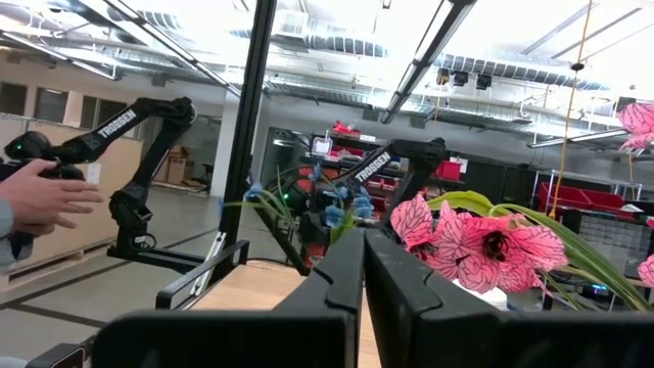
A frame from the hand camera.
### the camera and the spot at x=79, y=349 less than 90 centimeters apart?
yes

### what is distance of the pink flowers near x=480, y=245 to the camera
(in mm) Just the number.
173

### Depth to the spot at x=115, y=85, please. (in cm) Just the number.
493.6

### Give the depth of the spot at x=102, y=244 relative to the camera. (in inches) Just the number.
116.5

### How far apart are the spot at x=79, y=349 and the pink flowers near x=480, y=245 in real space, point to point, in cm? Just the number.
42.0

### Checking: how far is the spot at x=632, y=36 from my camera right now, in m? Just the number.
3.369

